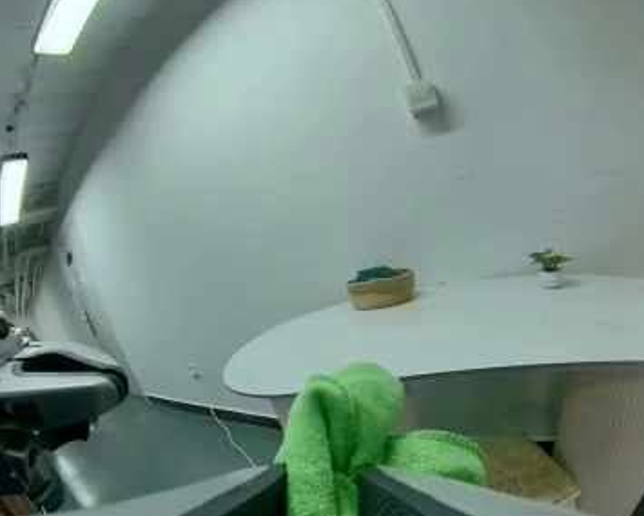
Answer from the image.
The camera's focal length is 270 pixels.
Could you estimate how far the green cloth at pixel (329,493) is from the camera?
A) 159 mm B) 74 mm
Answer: B
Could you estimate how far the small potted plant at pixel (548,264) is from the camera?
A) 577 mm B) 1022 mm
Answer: A
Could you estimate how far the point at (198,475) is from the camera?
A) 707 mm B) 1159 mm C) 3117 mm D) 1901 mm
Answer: B
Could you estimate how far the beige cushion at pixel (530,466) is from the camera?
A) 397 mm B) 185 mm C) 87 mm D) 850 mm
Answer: A
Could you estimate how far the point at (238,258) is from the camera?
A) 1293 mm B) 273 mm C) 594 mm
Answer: A
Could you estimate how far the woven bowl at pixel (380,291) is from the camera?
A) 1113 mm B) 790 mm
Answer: B
